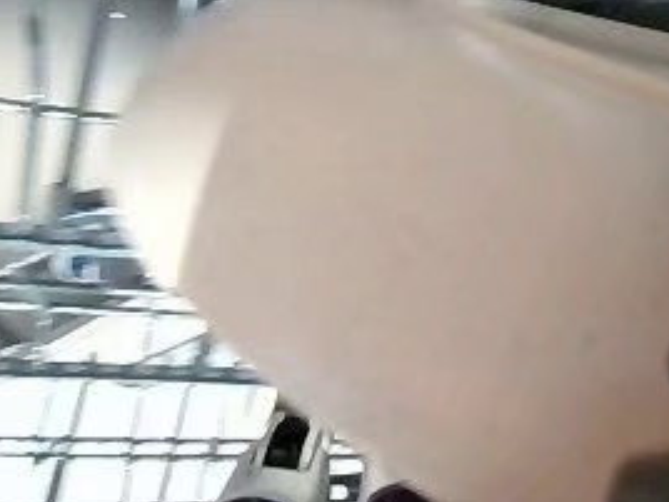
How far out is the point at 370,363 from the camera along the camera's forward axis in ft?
0.273

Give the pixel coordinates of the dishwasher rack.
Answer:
(26, 58)

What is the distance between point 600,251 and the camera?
7.6 cm

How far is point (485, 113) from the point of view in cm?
8.1

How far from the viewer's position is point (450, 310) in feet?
0.262

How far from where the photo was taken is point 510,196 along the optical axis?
3.10 inches

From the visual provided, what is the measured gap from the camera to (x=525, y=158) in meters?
0.079

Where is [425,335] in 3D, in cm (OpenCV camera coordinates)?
(1.0, 0.9, 8.1)

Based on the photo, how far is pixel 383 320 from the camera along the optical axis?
3.24 inches

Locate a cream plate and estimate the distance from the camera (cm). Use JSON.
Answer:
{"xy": [425, 283], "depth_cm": 8.1}

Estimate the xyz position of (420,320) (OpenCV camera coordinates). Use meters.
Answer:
(0.009, 0.007, 0.081)

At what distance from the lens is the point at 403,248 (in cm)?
8.2
